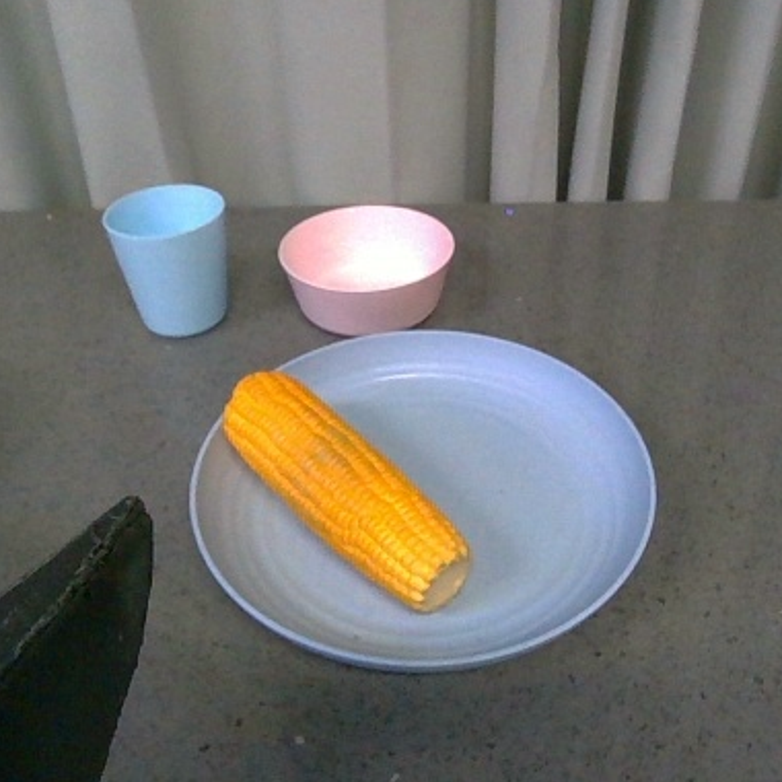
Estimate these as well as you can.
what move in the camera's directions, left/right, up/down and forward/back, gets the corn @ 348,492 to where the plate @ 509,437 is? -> 8.2 cm right / 1.4 cm up / 8.8 cm forward
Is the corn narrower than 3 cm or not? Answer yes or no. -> no
